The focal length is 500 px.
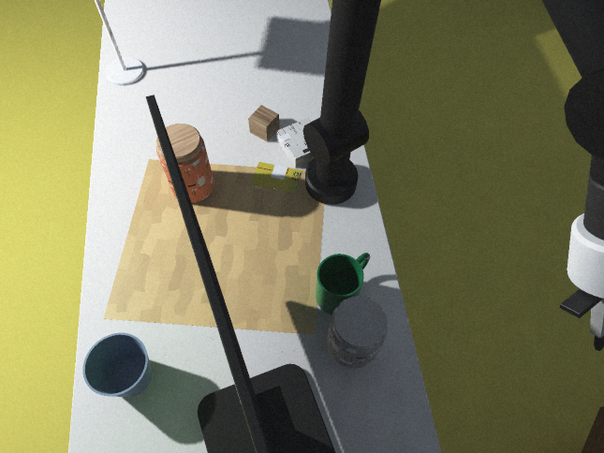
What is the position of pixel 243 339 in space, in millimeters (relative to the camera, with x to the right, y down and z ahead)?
(-94, 181, 799)

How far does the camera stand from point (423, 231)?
1627 mm

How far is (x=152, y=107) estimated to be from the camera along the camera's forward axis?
1.505 ft

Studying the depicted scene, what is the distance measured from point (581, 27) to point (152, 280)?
0.708 m

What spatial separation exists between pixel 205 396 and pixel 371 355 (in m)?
0.255

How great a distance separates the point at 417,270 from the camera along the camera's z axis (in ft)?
5.108

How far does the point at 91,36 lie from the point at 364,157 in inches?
62.75

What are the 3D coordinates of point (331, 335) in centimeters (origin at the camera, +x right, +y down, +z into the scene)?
(4.3, 15.9, 72.2)

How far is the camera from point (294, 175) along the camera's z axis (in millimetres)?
956

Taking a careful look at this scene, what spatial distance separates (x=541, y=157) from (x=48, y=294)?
1.711 meters

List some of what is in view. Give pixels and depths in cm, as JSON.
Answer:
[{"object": "mug", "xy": [339, 280], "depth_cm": 84.6}, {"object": "cup", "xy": [117, 366], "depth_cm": 77.3}, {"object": "card", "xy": [276, 177], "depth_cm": 95.3}, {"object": "cube", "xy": [264, 123], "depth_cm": 96.5}]

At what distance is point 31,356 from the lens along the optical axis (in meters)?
1.418

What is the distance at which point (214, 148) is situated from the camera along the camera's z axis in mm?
987

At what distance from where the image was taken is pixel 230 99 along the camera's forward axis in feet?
3.448

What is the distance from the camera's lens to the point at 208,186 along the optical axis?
2.976 ft
